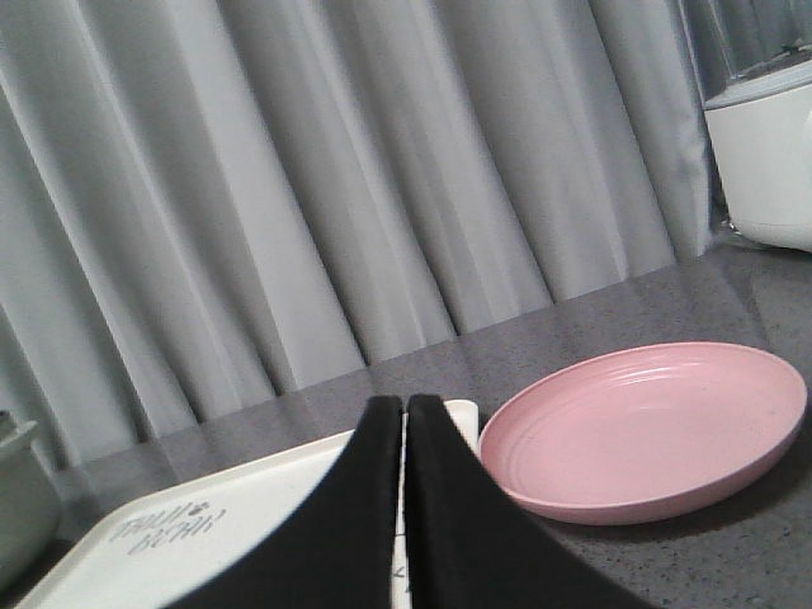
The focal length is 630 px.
<question>How far should you strafe to line up with the pink plate at pixel [643, 434]? Reply in plain English.</question>
<answer>With respect to the gripper tips, the lateral displacement of the pink plate at pixel [643, 434] is 16 cm to the right.</answer>
<question>tcp to the pink plate at pixel [643, 434] along the approach axis, how far
Reply in plain English.</question>
<answer>For the fingertips to be even with the pink plate at pixel [643, 434], the arm must advance 24 cm.</answer>
